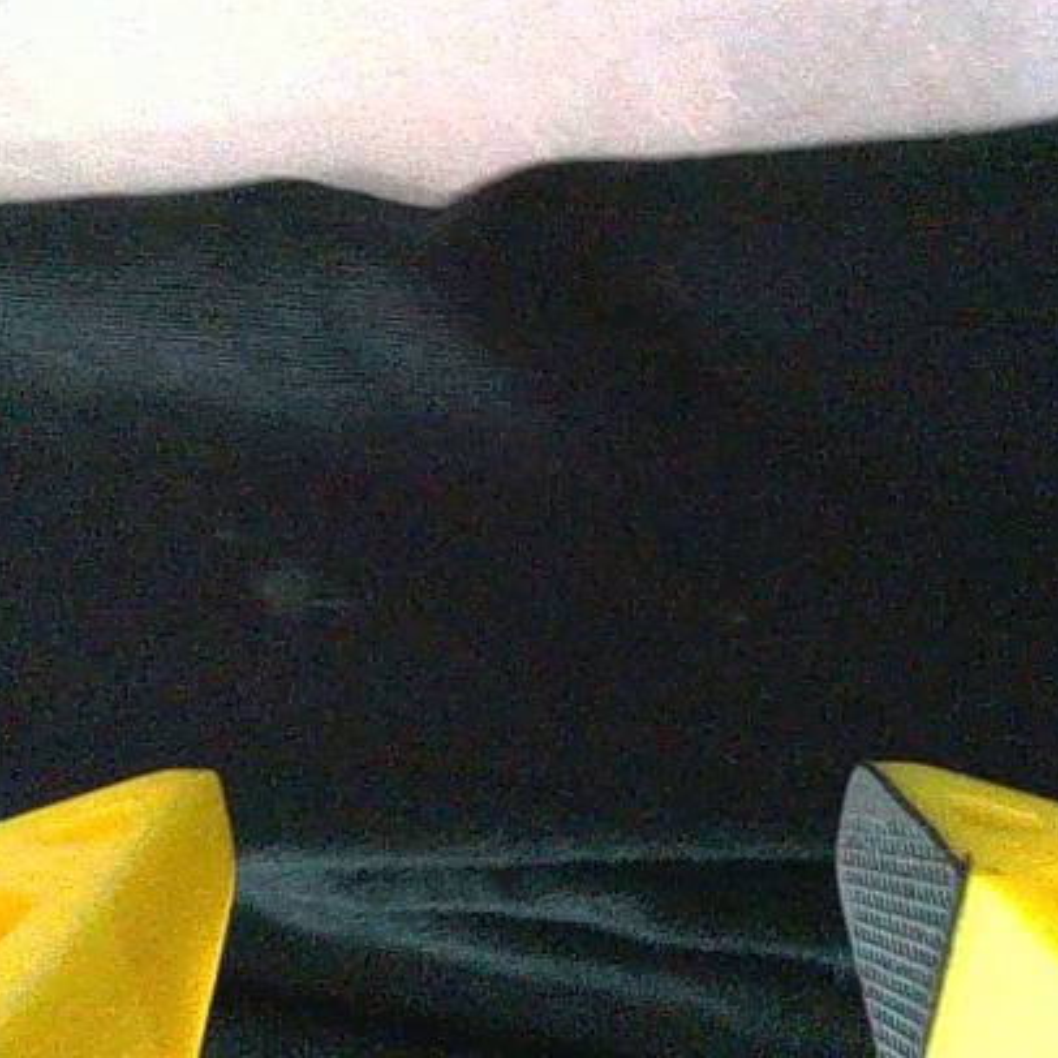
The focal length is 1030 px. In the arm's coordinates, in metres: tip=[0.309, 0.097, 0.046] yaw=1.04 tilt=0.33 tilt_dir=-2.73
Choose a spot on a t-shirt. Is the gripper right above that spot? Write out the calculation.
T-shirt: at (611, 540)
Where the gripper would land: (606, 661)
Gap right in the picture: about -0.001 m
Gap up in the picture: about 0.015 m
Picture right, in the arm's axes = (cos(yaw), sin(yaw)) = (cos(1.04), sin(1.04)) = (0.506, 0.862)
Picture up, in the arm's axes = (-sin(yaw), cos(yaw)) = (-0.862, 0.506)
Move = gap right * picture right + gap up * picture up = -0.001 * (0.506, 0.862) + 0.015 * (-0.862, 0.506) = (-0.013, 0.007) m
Target = tip + move = (0.309, 0.097) + (-0.013, 0.007) = (0.296, 0.104) m
Length of the move = sqrt((-0.013)^2 + 0.007^2) = 0.015 m
Lined up (within 0.02 m)? 0.015 < 0.02, so yes
